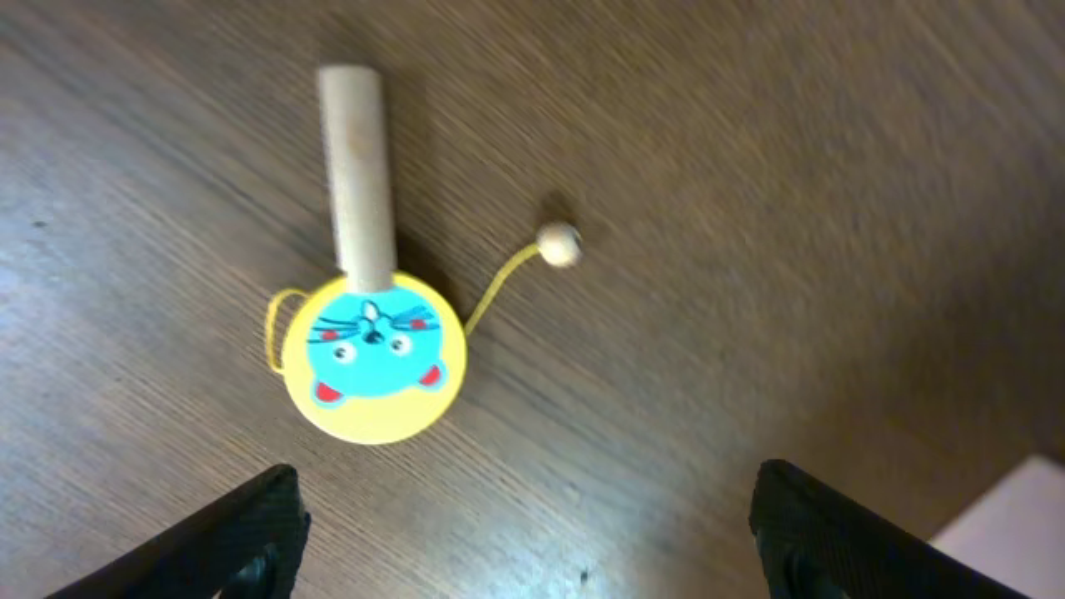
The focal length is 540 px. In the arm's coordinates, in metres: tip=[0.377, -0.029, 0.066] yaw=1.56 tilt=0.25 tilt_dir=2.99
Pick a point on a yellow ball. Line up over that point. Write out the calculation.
Yellow ball: pixel (556, 238)
Spot straight below the gripper: (523, 355)
Offset right in the image ≈ 0.010 m
Offset up in the image ≈ 0.038 m
Image right, in the arm's axes = (cos(yaw), sin(yaw)) = (cos(1.56), sin(1.56)) = (0.011, 1.000)
Image up, in the arm's axes = (-sin(yaw), cos(yaw)) = (-1.000, 0.011)
Move = offset right × image right + offset up × image up = 0.010 × (0.011, 1.000) + 0.038 × (-1.000, 0.011) = (-0.038, 0.010) m
New position = tip + move = (0.377, -0.029) + (-0.038, 0.010) = (0.339, -0.019) m
Length of the move = √((-0.038)² + 0.010²) = 0.039 m
Lined up before the move (within 0.02 m)? 0.039 ≥ 0.02, so no
